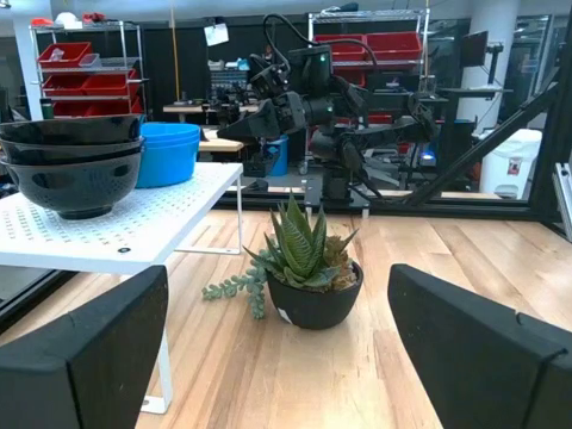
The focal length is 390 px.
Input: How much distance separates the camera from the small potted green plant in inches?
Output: 14.9 inches
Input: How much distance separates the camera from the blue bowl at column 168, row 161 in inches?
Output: 17.5 inches
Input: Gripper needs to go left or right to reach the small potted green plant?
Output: right
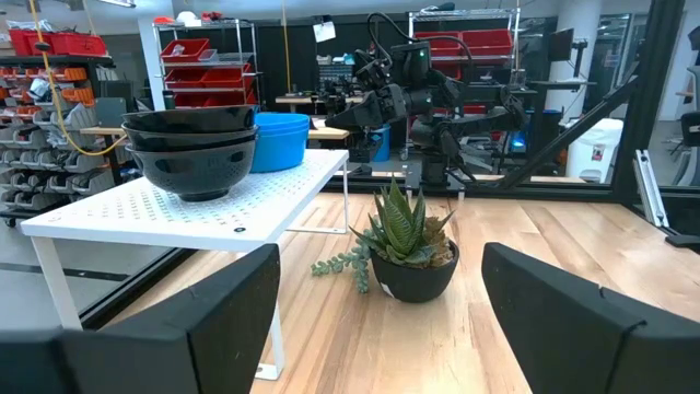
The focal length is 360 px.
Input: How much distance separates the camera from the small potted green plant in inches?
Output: 14.7 inches
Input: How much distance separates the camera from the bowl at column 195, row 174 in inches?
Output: 12.0 inches
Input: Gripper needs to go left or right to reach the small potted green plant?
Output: right
